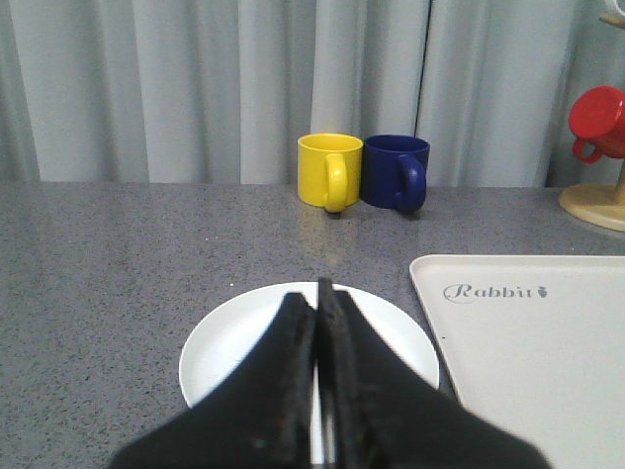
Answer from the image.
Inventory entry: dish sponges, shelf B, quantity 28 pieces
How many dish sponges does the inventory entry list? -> 28 pieces
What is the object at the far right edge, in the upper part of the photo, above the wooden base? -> It is a red mug.
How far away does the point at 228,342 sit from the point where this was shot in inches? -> Somewhere near 15.5 inches.
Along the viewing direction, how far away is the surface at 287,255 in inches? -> Around 20.8 inches.
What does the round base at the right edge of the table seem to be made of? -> Light-coloured wood
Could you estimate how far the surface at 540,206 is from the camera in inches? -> I'd say 26.3 inches.
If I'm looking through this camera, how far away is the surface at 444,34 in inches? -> About 25.0 inches from the camera.
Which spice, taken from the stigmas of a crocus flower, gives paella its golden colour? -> Saffron
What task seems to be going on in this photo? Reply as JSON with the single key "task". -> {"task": "arranging or picking up kitchenware on a table"}
